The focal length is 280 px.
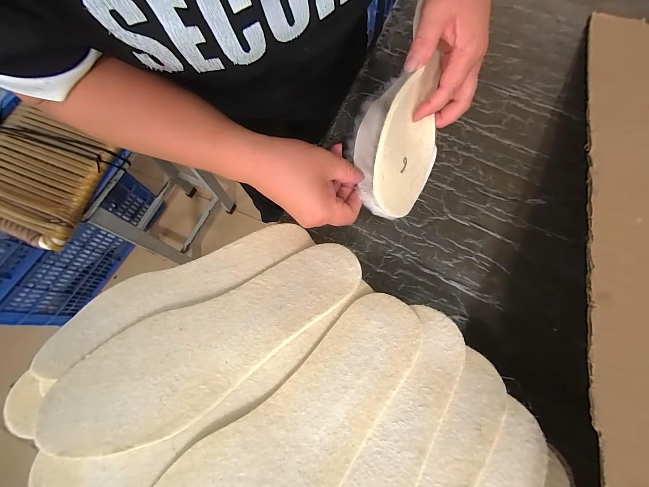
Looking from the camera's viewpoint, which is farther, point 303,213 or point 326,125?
point 326,125

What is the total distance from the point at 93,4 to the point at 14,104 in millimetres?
724

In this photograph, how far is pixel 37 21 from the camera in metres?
0.175

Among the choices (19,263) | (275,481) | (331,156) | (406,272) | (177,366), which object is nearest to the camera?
(275,481)

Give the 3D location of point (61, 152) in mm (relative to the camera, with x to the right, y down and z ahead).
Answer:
(-545, -189, 575)

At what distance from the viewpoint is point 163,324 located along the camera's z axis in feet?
0.788

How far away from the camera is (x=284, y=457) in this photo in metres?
0.192

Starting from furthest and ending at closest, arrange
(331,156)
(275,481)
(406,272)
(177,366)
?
(406,272)
(331,156)
(177,366)
(275,481)

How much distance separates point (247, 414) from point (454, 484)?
5.78 inches

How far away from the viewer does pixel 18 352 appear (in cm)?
105.8

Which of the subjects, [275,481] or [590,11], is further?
[590,11]

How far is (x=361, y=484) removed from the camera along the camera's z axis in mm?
186

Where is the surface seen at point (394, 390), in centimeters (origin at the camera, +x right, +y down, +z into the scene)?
(5.2, 10.9, 20.6)

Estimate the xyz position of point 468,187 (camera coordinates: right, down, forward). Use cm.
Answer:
(17.6, -6.8, 33.9)

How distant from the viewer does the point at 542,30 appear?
0.413 meters

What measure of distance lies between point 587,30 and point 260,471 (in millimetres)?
675

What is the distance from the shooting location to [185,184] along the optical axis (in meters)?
1.139

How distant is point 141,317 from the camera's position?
0.830ft

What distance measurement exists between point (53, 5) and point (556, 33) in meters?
0.585

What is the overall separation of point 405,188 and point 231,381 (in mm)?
243

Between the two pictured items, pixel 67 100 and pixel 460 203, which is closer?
pixel 67 100

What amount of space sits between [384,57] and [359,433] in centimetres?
44.5

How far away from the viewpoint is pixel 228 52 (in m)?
0.218
